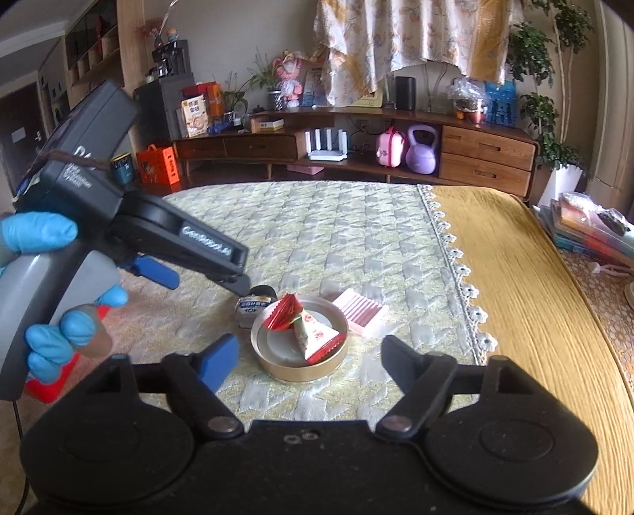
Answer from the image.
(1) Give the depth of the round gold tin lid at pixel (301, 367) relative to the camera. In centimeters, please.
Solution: 19.8 cm
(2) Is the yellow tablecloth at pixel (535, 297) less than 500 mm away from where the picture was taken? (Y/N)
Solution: Y
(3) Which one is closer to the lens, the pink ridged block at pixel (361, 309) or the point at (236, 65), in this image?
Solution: the pink ridged block at pixel (361, 309)
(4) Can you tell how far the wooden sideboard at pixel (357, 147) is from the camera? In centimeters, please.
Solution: 175.8 cm
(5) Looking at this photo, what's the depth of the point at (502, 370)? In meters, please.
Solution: 0.074 m
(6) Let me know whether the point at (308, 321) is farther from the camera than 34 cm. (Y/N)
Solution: N
